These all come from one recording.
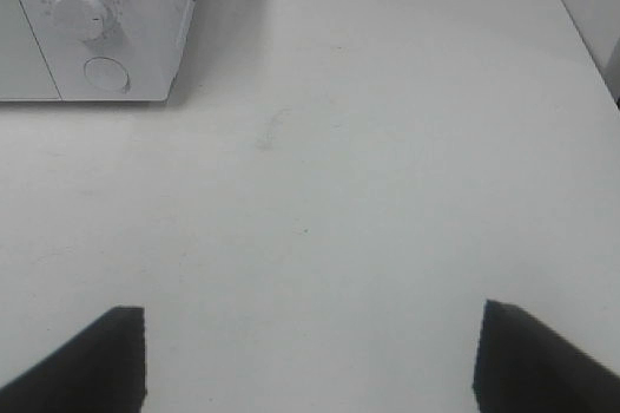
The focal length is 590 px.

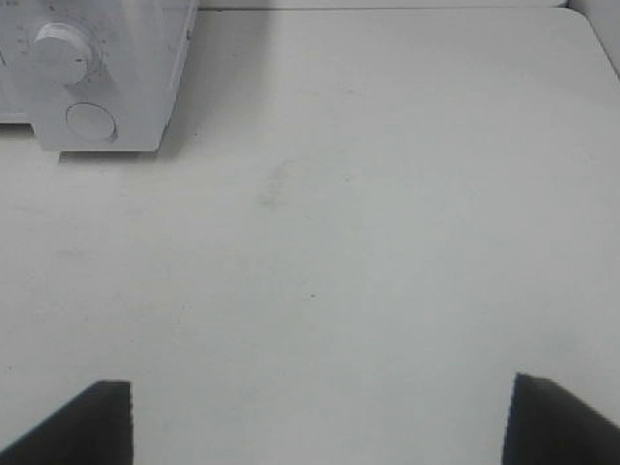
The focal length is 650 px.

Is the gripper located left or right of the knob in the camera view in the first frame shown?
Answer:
right
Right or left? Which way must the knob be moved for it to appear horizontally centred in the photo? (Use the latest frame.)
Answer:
right
